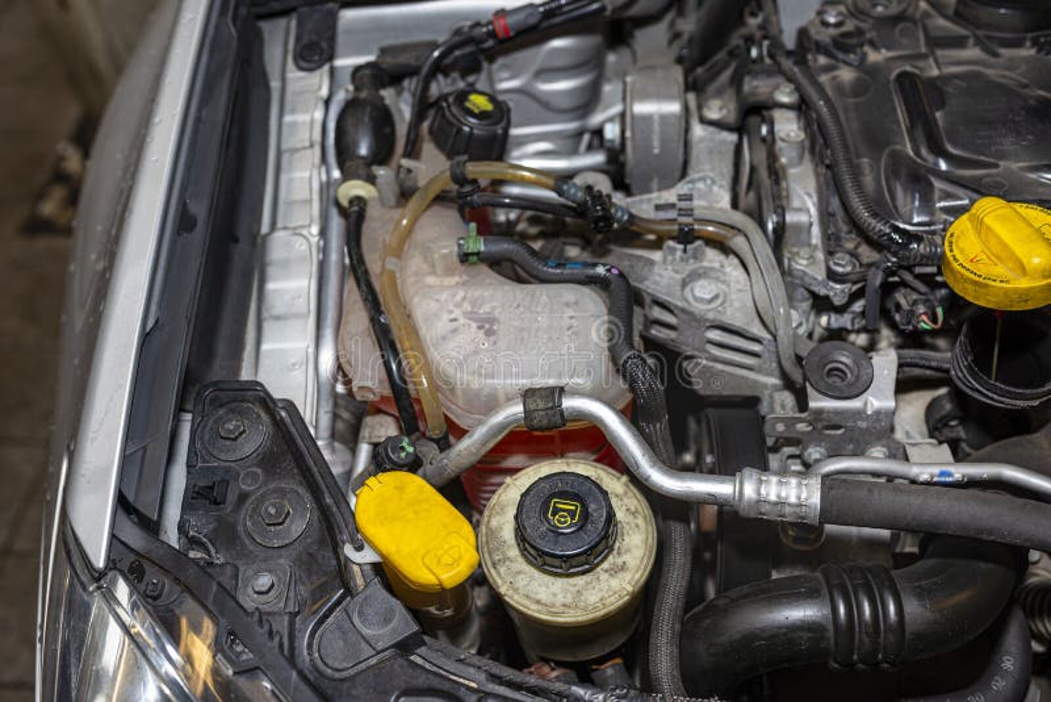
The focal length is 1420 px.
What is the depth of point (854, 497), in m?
0.72
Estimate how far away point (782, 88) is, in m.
0.93
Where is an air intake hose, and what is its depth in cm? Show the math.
Pixel: (850, 615)
Edges: (682, 652), (1016, 579)
Apparent size = sqrt((1016 - 682)^2 + (652 - 579)^2) = 342 px
True size ≈ 18.5 cm
Depth = focal length * true size / apparent size = 1420 * 18.5 / 342 = 76.8 cm
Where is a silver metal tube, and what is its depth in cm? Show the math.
Pixel: (330, 279)
Edges: (325, 442), (335, 92)
Apparent size = sqrt((335 - 325)^2 + (442 - 92)^2) = 350 px
True size ≈ 22.9 cm
Depth = focal length * true size / apparent size = 1420 * 22.9 / 350 = 92.9 cm
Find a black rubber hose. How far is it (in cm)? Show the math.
Pixel: (645, 422)
Edges: (574, 264), (681, 694)
Apparent size = sqrt((681 - 574)^2 + (694 - 264)^2) = 443 px
True size ≈ 25.0 cm
Depth = focal length * true size / apparent size = 1420 * 25.0 / 443 = 80.1 cm
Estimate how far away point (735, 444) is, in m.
0.84
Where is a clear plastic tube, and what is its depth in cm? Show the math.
Pixel: (393, 266)
Edges: (427, 434), (467, 163)
Apparent size = sqrt((467 - 427)^2 + (434 - 163)^2) = 274 px
True size ≈ 16.7 cm
Depth = focal length * true size / apparent size = 1420 * 16.7 / 274 = 86.5 cm
